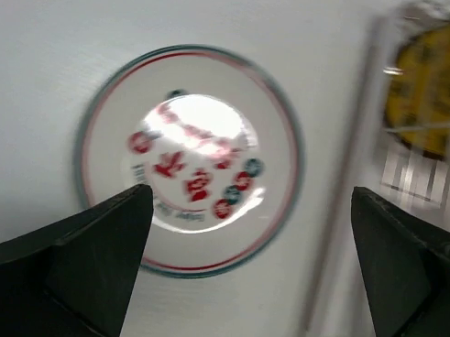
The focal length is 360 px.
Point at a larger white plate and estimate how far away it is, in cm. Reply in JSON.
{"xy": [191, 122], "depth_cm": 32.5}
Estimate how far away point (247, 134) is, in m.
0.35
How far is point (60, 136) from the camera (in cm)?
28.0
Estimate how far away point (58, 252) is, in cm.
8.3
